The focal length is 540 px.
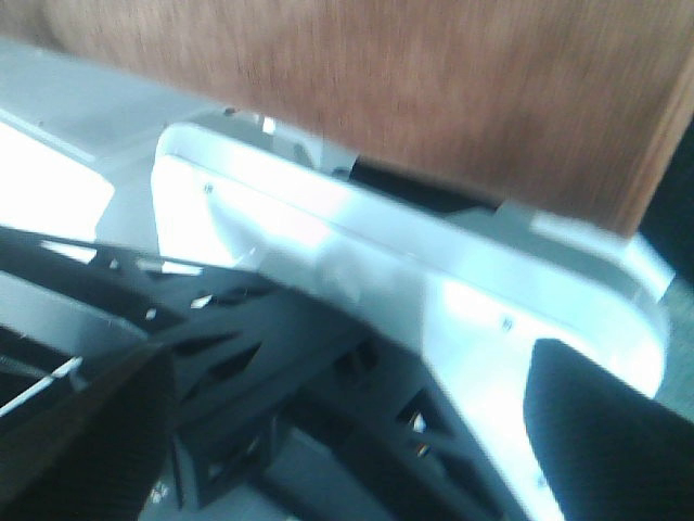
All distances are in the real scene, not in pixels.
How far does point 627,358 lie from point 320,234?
23.6cm

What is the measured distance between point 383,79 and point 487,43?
31 millimetres

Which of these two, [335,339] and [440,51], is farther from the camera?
[335,339]

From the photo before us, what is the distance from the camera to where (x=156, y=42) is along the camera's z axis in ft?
0.62

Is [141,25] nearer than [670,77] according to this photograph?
No

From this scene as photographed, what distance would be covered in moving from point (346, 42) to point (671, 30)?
80mm

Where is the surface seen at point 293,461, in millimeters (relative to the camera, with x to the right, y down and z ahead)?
(-30, 121, 301)

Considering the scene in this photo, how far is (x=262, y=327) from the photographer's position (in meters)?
0.37

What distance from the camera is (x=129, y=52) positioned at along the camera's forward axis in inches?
7.84

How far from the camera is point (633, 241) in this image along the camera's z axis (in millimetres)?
144

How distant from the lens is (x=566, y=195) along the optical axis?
0.14 m

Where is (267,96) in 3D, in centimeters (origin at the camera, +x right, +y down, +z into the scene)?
(-2.6, -4.8, 17.8)

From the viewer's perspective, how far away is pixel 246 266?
495 millimetres

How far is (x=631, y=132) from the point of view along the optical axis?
0.13 meters

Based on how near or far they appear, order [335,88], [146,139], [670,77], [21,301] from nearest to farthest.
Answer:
[670,77], [335,88], [21,301], [146,139]

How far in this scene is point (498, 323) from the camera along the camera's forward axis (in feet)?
1.26

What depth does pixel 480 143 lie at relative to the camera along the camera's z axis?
0.494 feet

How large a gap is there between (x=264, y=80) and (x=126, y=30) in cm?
6.0

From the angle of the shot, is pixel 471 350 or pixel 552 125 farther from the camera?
pixel 471 350

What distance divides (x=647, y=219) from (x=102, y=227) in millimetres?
715

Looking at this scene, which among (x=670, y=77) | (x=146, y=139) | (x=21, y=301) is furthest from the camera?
(x=146, y=139)

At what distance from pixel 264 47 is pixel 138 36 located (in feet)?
0.18

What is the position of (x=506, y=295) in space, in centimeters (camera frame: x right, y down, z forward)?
(11.2, 3.8, 38.0)
